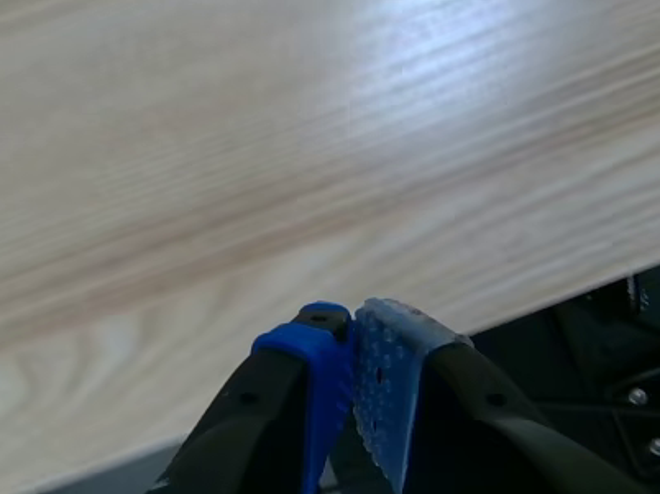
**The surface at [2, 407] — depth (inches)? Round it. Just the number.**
6

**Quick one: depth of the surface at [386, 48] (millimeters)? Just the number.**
181

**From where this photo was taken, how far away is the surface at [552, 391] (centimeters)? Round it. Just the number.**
39

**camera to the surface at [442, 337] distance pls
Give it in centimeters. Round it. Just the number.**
11

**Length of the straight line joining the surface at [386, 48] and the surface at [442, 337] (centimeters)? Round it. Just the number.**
10

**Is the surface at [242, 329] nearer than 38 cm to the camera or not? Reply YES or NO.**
YES.

